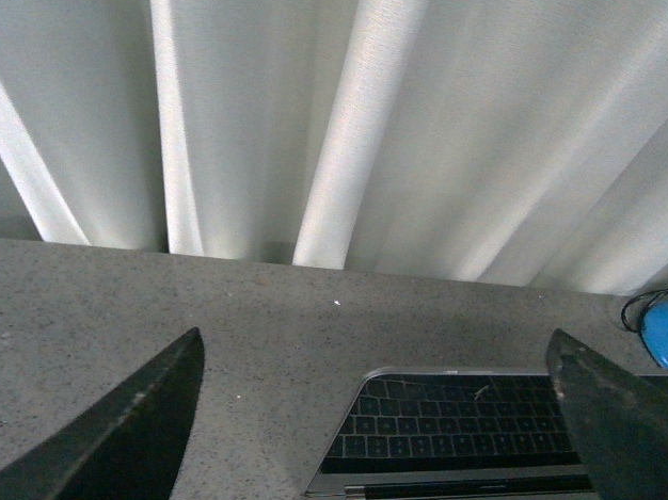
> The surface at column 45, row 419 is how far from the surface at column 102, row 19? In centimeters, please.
Roughly 29.3 centimeters.
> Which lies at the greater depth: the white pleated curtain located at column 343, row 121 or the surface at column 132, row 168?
The surface at column 132, row 168 is the farther one.
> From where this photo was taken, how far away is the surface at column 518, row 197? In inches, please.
Maybe 16.5 inches.
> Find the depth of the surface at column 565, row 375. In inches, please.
The surface at column 565, row 375 sits about 3.6 inches away.
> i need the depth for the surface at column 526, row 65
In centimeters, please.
Somewhere near 34.4 centimeters.
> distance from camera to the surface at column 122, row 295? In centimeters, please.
It's about 39.9 centimeters away.
